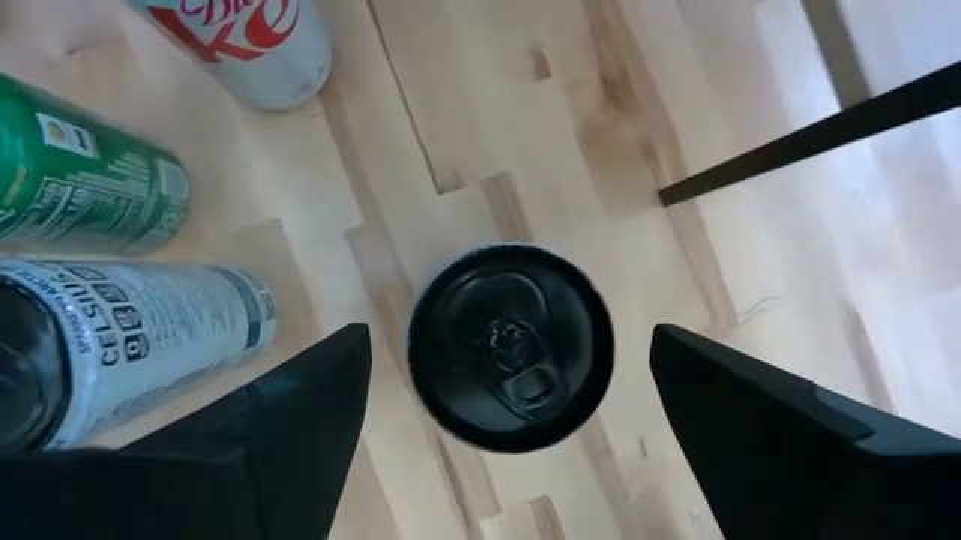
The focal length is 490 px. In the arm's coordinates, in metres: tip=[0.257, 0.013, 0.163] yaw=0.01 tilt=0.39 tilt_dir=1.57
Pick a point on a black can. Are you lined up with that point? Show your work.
Black can: pixel (511, 348)
Where the gripper would land: (518, 340)
Gap right in the picture ≈ -0.001 m
Gap up in the picture ≈ -0.002 m
Picture right, in the arm's axes = (cos(yaw), sin(yaw)) = (cos(0.01), sin(0.01)) = (1.000, 0.010)
Picture up, in the arm's axes = (-sin(yaw), cos(yaw)) = (-0.010, 1.000)
Move = gap right * picture right + gap up * picture up = -0.001 * (1.000, 0.010) + (-0.002) * (-0.010, 1.000) = (-0.001, -0.002) m
Target = tip + move = (0.257, 0.013) + (-0.001, -0.002) = (0.256, 0.011) m
Distance to move = sqrt((-0.001)^2 + (-0.002)^2) = 0.002 m
Lined up (within 0.02 m)? 0.002 < 0.02, so yes
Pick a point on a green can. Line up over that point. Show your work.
Green can: pixel (83, 171)
Where the gripper would land: (518, 340)
Gap right in the picture ≈ -0.159 m
Gap up in the picture ≈ 0.056 m
Picture right, in the arm's axes = (cos(yaw), sin(yaw)) = (cos(0.01), sin(0.01)) = (1.000, 0.010)
Picture up, in the arm's axes = (-sin(yaw), cos(yaw)) = (-0.010, 1.000)
Move = gap right * picture right + gap up * picture up = -0.159 * (1.000, 0.010) + 0.056 * (-0.010, 1.000) = (-0.160, 0.054) m
Target = tip + move = (0.257, 0.013) + (-0.160, 0.054) = (0.097, 0.067) m
Distance to move = sqrt((-0.160)^2 + 0.054^2) = 0.169 m
Already lined up (within 0.02 m)? 0.169 >= 0.02, so no
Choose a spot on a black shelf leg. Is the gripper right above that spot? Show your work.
Black shelf leg: pixel (813, 143)
Where the gripper would land: (518, 340)
Gap right in the picture ≈ 0.105 m
Gap up in the picture ≈ 0.062 m
Picture right, in the arm's axes = (cos(yaw), sin(yaw)) = (cos(0.01), sin(0.01)) = (1.000, 0.010)
Picture up, in the arm's axes = (-sin(yaw), cos(yaw)) = (-0.010, 1.000)
Move = gap right * picture right + gap up * picture up = 0.105 * (1.000, 0.010) + 0.062 * (-0.010, 1.000) = (0.104, 0.063) m
Target = tip + move = (0.257, 0.013) + (0.104, 0.063) = (0.361, 0.076) m
Distance to move = sqrt(0.104^2 + 0.063^2) = 0.122 m
Lined up (within 0.02 m)? 0.122 >= 0.02, so no
